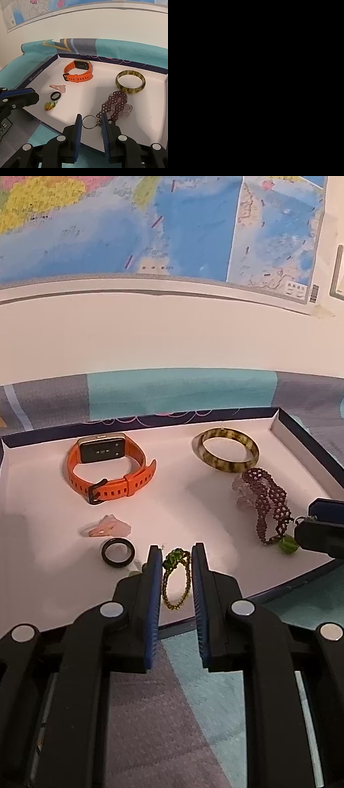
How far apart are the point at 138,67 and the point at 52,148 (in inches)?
8.62

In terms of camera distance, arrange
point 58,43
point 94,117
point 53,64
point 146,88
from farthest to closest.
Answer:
1. point 58,43
2. point 53,64
3. point 146,88
4. point 94,117

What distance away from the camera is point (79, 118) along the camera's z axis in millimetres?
108

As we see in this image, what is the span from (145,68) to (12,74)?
41.7 centimetres

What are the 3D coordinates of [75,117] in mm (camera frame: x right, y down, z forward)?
(-15, 55, 180)

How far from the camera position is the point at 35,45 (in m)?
0.46

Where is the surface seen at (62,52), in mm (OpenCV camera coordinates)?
(-82, -117, 408)

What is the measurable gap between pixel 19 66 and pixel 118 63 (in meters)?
0.37

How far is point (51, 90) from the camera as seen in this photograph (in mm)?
240

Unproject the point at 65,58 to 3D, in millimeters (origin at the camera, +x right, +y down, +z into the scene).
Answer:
(-52, -72, 313)

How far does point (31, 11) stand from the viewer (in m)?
0.37

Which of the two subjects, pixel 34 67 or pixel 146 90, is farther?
pixel 34 67

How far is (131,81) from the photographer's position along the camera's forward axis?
0.708ft

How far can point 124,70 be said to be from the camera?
0.751 feet

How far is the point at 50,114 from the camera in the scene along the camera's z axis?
0.19m

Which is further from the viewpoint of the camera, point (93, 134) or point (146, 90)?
point (146, 90)

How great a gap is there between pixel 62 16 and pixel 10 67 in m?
0.30

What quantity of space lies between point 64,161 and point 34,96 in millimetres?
105

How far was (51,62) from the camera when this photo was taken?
0.31 metres

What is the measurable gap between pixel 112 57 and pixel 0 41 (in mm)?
933

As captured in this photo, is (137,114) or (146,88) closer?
(137,114)

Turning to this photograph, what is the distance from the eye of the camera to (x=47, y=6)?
323mm

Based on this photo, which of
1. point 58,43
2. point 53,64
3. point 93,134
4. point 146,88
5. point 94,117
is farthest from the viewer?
point 58,43
